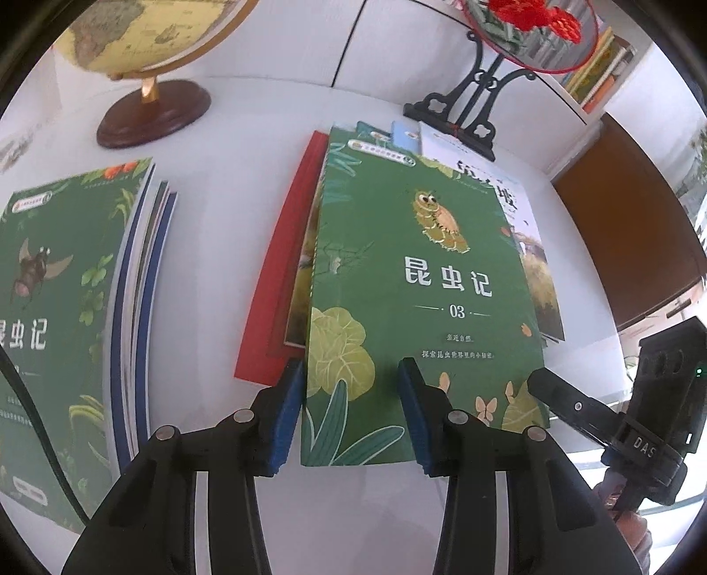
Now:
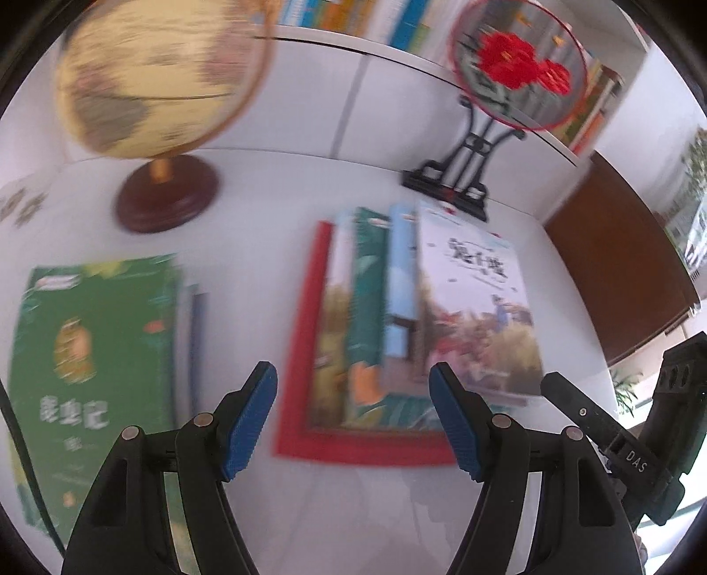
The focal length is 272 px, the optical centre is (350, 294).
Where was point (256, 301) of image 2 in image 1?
[233, 204]
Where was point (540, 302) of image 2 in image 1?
[551, 250]
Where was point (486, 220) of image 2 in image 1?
[494, 160]
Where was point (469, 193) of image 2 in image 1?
[476, 131]
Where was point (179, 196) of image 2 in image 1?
[164, 112]
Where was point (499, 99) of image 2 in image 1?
[508, 37]
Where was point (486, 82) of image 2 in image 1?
[494, 21]
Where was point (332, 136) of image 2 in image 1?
[332, 65]
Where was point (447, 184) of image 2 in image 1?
[452, 120]
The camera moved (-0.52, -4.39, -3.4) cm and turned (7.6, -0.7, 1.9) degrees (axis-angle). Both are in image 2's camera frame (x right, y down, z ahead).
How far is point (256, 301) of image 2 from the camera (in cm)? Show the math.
In image 1: (233, 204)
Lens distortion: too large to triangulate
Depth ≈ 21.6 cm
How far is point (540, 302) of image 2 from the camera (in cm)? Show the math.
In image 1: (551, 250)
Lens distortion: too large to triangulate
Depth ≈ 33.7 cm
